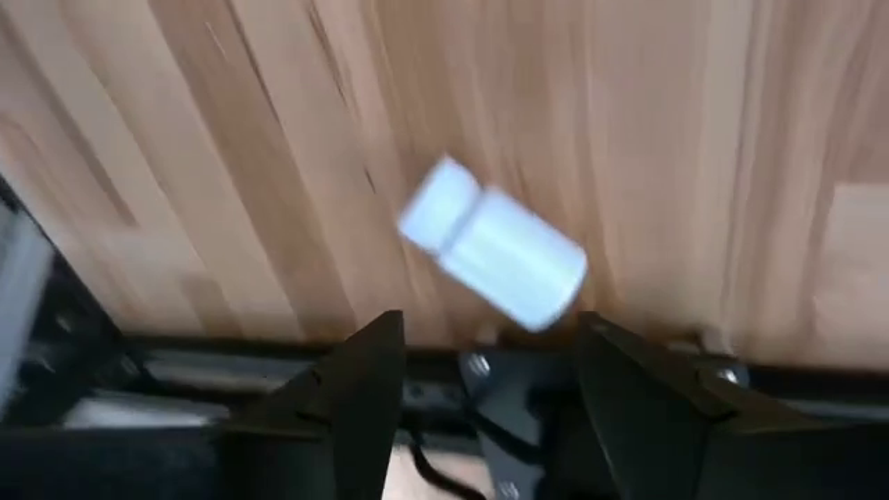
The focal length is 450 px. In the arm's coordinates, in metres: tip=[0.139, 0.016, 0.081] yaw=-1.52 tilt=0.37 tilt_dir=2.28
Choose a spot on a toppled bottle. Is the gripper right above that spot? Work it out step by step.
Toppled bottle: pixel (495, 261)
Where the gripper would land: (550, 168)
Gap right in the image ≈ -0.013 m
Gap up in the image ≈ -0.021 m
Image right, in the arm's axes = (cos(yaw), sin(yaw)) = (cos(-1.52), sin(-1.52)) = (0.051, -0.999)
Image up, in the arm's axes = (-sin(yaw), cos(yaw)) = (0.999, 0.051)
Move = gap right * image right + gap up * image up = -0.013 * (0.051, -0.999) + (-0.021) * (0.999, 0.051) = (-0.022, 0.012) m
Target = tip + move = (0.139, 0.016) + (-0.022, 0.012) = (0.117, 0.028) m
Distance to move = sqrt((-0.022)^2 + 0.012^2) = 0.025 m
Lined up (within 0.02 m)? 0.025 >= 0.02, so no
